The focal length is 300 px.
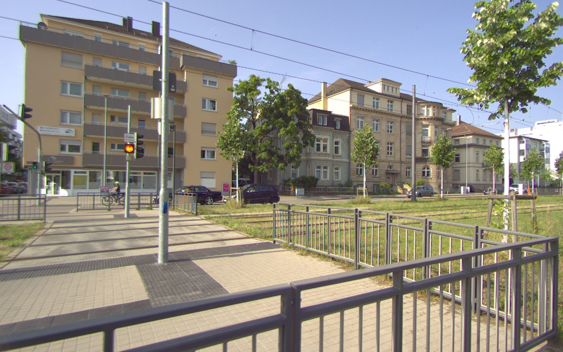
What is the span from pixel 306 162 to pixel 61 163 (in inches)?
1128

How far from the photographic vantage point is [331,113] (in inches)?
1858

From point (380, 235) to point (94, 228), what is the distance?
347 inches

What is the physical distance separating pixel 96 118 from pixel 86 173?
548 cm

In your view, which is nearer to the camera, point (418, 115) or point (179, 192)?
point (179, 192)

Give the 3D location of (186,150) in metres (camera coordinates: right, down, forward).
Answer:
(-10.73, -2.72, 34.57)

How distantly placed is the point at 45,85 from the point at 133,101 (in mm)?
7654

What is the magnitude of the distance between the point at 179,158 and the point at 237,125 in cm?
1886

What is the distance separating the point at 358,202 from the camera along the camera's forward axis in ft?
70.1

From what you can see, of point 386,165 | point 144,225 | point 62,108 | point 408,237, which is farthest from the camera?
point 386,165

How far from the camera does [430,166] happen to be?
5557 centimetres

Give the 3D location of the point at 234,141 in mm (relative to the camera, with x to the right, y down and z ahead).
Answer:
(-2728, -1946, 17905)

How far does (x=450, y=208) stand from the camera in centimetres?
1775

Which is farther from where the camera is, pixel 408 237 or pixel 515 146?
pixel 515 146

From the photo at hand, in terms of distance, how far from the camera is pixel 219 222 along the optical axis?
1096 cm

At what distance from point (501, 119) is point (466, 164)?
232 ft

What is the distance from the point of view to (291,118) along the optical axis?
39.0m

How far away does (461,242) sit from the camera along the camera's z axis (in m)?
7.39

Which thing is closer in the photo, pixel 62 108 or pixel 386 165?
pixel 62 108

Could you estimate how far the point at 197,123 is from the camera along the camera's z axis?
35192mm

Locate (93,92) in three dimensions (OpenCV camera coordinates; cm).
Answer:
(-1915, -815, 3155)

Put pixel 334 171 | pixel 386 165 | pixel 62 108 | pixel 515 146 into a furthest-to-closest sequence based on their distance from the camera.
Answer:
pixel 515 146, pixel 386 165, pixel 334 171, pixel 62 108

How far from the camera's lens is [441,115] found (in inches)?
2411
